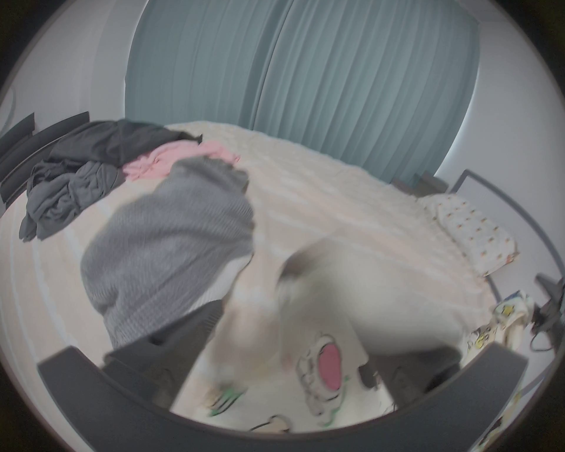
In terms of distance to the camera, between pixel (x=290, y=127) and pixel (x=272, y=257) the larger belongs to pixel (x=290, y=127).
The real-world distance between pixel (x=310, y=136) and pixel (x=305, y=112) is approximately 19.2 cm.
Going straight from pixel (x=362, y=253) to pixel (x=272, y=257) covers 16.2 cm.
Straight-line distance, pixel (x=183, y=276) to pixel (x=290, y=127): 127.6 cm.
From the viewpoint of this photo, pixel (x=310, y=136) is 108.6 cm away.
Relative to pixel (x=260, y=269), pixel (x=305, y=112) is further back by 81.1 cm.
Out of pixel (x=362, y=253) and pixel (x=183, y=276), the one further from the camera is pixel (x=362, y=253).
